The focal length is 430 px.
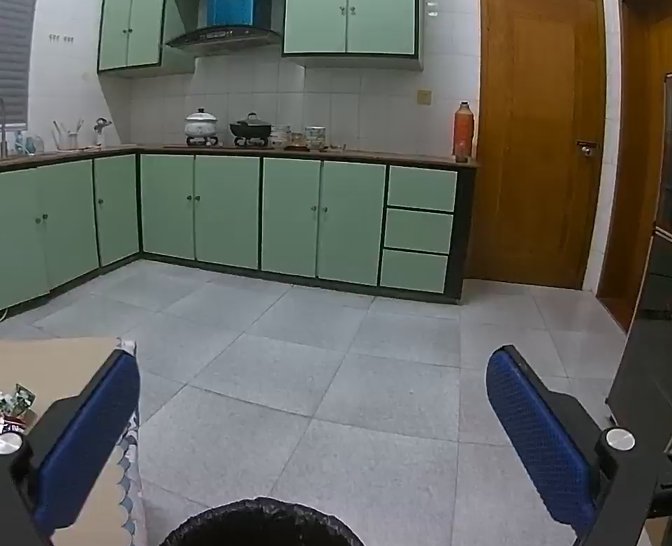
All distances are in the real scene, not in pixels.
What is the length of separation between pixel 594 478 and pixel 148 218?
2.95 metres

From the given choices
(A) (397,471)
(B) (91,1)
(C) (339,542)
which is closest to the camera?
(C) (339,542)

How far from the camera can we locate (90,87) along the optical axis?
2.56 m

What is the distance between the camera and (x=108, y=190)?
2354 mm

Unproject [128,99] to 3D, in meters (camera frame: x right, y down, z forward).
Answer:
(-1.689, -1.385, 2.988)

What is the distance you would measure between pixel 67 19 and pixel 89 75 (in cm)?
48.0

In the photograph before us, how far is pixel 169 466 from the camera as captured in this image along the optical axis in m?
1.08

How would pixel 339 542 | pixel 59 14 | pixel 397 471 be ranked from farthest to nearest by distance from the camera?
pixel 59 14, pixel 397 471, pixel 339 542

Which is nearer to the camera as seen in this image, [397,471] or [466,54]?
[397,471]

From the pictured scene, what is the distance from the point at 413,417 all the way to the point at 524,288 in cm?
163.2

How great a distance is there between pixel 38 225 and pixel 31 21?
55.39 inches

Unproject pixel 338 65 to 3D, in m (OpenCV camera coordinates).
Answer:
(0.026, -1.311, 2.502)

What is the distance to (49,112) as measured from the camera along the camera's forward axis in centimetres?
224.7

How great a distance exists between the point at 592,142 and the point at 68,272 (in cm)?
332.7

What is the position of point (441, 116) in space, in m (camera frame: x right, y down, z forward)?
(0.678, -0.979, 2.533)

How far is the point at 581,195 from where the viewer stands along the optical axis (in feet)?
8.06

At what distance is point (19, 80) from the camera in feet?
6.33

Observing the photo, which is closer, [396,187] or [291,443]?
[291,443]

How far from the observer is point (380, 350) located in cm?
185.5

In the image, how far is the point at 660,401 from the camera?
0.94m

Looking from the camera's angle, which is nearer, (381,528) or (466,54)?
(381,528)

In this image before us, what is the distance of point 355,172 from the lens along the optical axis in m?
2.25

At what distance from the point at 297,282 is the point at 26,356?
1935 millimetres
